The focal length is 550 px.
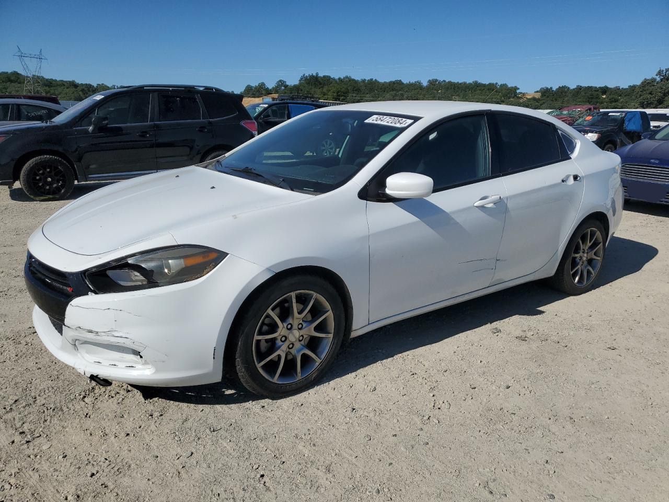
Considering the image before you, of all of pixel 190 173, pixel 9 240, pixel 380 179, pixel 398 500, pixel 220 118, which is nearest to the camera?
pixel 398 500

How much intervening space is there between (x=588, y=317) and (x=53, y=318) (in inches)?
151

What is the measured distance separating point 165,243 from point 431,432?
1.67 meters

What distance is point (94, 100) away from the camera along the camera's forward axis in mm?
8875

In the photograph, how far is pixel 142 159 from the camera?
8.91 meters

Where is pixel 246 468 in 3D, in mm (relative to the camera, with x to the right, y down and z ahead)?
(-409, 1012, 2543)

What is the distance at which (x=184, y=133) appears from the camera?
9.16m

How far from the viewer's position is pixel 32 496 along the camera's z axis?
91.0 inches

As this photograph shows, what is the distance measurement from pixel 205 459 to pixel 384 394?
1.09 metres

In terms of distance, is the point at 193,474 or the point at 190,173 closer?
the point at 193,474

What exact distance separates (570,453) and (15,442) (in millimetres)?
2721

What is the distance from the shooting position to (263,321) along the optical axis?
2943mm

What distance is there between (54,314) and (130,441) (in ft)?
2.45

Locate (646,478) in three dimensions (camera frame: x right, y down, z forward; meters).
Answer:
(1.46, 1.06, 2.56)

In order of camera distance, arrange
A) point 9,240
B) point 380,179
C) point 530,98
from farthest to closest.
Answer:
point 530,98 > point 9,240 > point 380,179

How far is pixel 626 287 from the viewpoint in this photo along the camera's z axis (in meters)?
5.12

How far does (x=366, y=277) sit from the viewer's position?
10.6ft

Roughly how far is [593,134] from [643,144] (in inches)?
302

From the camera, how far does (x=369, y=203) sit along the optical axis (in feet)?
10.7

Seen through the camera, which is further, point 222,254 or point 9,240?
point 9,240

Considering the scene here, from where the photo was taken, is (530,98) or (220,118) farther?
(530,98)

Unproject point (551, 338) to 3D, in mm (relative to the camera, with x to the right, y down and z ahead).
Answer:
(1583, 638, 3988)

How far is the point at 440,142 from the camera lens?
371 cm
